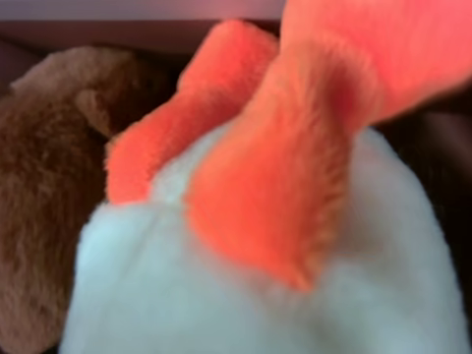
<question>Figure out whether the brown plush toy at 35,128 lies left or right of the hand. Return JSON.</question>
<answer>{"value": "left"}</answer>
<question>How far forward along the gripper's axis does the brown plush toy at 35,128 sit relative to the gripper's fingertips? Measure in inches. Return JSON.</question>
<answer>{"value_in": 0.4}</answer>
